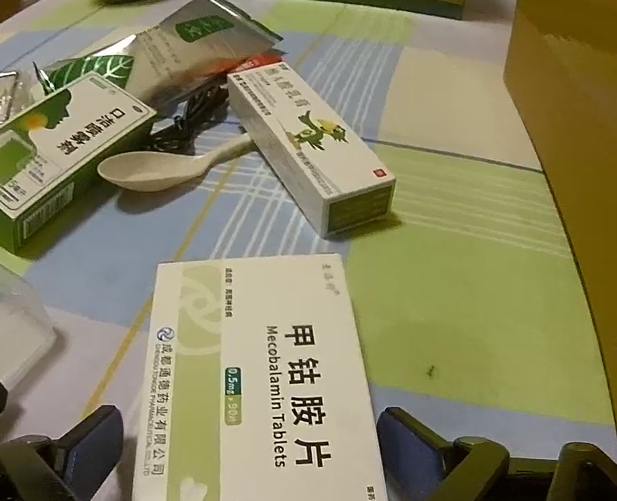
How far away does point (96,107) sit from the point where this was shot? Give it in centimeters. Approximately 26 cm.
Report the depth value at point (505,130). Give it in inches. That's 13 in.
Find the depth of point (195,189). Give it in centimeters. Roughly 26 cm.
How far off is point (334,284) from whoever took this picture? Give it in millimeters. Estimated at 164 mm.
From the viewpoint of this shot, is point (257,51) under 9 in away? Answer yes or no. No.
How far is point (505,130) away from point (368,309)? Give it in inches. Somewhere around 8 in.
